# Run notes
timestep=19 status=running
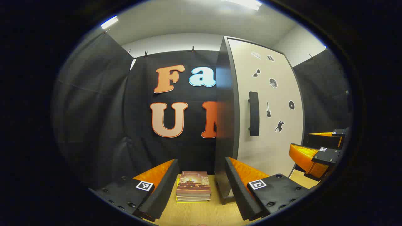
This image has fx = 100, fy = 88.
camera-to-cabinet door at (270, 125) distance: 29.9 cm.
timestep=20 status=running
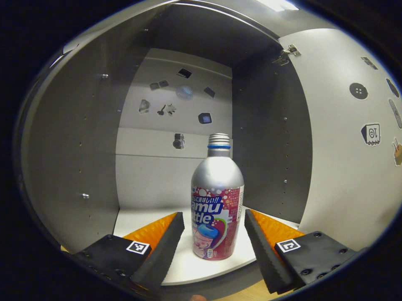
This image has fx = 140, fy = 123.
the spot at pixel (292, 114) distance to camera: 25.0 cm.
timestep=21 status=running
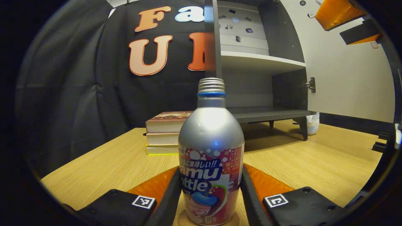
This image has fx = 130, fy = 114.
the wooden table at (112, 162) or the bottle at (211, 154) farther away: The wooden table.
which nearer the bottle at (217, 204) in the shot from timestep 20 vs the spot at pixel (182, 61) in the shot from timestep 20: The bottle at (217, 204) in the shot from timestep 20.
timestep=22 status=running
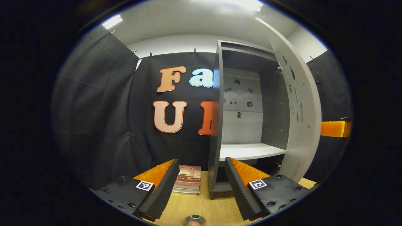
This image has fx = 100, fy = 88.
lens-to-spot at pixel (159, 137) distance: 86.3 cm.
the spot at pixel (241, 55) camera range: 46.3 cm.
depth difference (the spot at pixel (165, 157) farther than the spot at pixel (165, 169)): 73.0 cm.
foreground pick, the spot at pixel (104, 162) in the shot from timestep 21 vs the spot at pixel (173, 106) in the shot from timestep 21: The spot at pixel (104, 162) in the shot from timestep 21.
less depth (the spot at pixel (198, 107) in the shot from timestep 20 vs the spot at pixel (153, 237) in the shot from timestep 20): The spot at pixel (153, 237) in the shot from timestep 20.
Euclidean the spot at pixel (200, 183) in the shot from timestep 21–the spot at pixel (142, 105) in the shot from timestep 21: 85.0 cm.
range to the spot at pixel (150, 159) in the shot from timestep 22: 86.8 cm.
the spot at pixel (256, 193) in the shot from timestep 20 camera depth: 34.0 cm.
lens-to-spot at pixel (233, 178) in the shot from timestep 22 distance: 9.0 cm.
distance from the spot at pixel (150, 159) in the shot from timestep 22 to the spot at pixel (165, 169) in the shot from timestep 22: 100.3 cm.
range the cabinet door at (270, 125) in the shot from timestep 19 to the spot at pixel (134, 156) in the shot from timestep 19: 105.4 cm.
